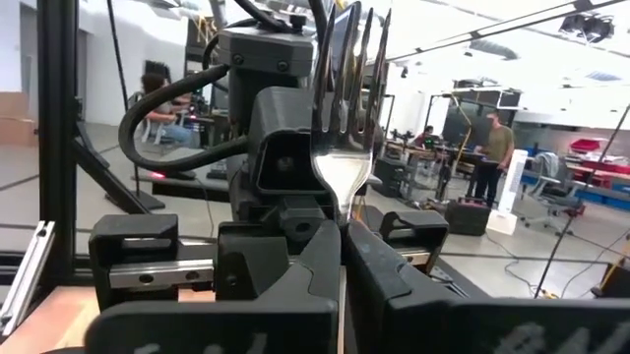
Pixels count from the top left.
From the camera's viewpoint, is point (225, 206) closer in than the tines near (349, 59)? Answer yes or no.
no
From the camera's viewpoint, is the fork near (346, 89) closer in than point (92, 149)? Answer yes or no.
yes
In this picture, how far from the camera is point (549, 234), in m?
About 4.403 metres.
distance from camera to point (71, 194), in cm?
Close to 48.0 centimetres.
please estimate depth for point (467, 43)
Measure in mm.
Its depth is about 5009 millimetres.
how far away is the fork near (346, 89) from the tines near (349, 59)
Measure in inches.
~0.4 inches
